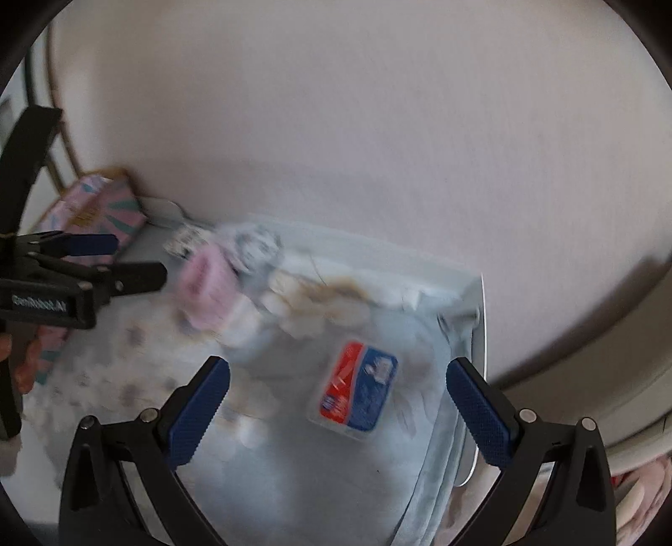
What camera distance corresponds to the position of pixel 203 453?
0.617 ft

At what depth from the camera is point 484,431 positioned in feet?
0.233

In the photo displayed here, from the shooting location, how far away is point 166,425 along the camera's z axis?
0.060m

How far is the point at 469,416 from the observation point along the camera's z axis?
3.29 inches

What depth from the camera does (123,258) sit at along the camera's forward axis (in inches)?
11.26

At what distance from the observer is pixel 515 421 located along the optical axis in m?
0.061

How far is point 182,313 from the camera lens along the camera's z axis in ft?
0.811
